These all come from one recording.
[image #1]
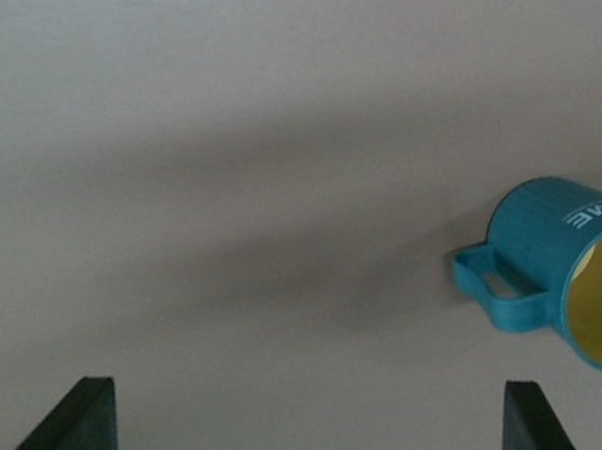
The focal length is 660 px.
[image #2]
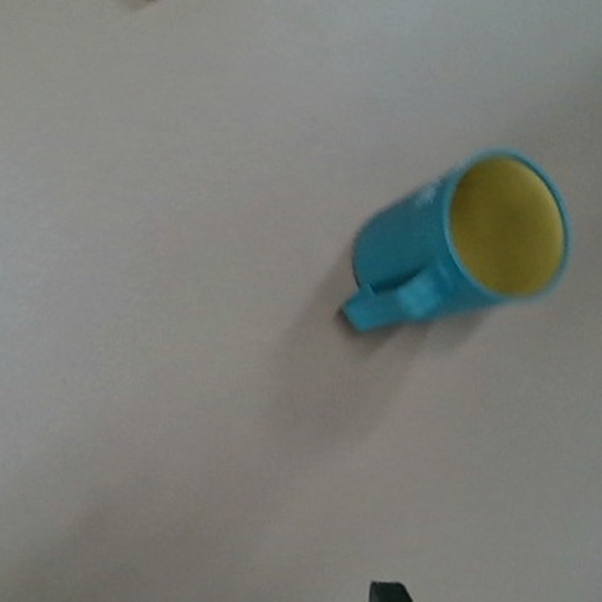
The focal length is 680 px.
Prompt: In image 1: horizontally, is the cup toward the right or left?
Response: right

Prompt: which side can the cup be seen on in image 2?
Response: right

